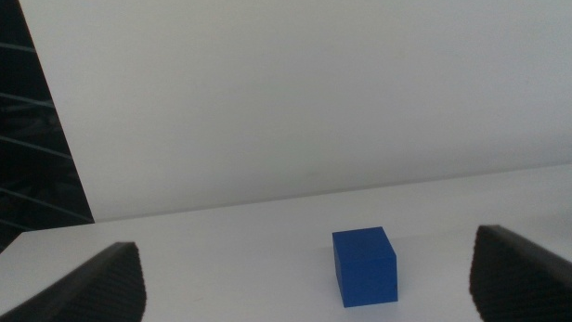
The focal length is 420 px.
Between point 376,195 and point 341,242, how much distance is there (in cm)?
20.3

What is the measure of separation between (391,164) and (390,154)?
0.017m

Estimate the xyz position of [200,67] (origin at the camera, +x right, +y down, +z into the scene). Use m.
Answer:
(-0.115, -0.126, 0.569)

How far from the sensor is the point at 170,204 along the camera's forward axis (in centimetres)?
64.4

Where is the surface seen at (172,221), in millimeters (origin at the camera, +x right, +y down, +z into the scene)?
(-158, 84, 589)

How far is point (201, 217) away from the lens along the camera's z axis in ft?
1.929

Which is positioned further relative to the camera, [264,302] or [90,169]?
[90,169]

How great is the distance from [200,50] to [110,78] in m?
0.127

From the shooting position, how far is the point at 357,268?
370 mm

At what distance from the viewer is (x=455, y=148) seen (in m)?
0.630

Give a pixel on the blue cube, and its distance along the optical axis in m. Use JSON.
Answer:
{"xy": [365, 265], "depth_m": 0.368}

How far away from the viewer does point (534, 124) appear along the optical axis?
0.621 meters

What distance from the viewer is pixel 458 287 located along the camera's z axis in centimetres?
40.0

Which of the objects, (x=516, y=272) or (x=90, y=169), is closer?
(x=516, y=272)

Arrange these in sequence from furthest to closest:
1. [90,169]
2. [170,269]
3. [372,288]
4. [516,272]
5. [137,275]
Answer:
[90,169]
[170,269]
[372,288]
[137,275]
[516,272]

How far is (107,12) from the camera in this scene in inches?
21.18

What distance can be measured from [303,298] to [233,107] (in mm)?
292

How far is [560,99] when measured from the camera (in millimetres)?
608
